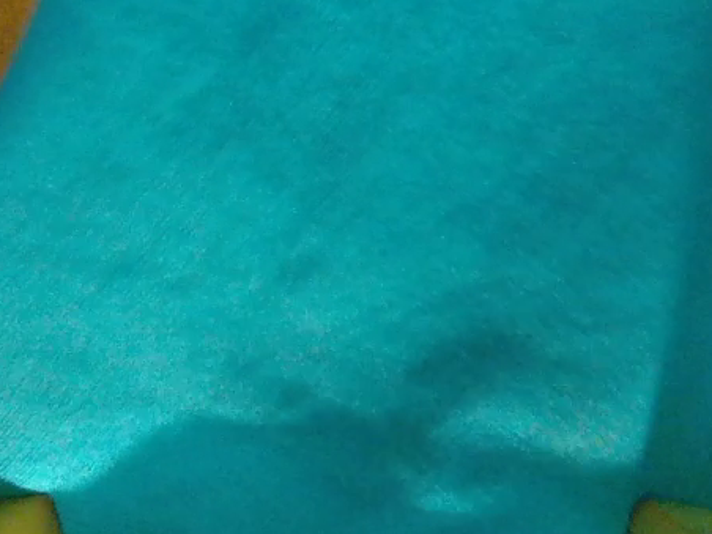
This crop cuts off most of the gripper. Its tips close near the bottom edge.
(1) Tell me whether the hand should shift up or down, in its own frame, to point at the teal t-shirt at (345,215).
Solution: up
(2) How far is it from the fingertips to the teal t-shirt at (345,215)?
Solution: 48 millimetres
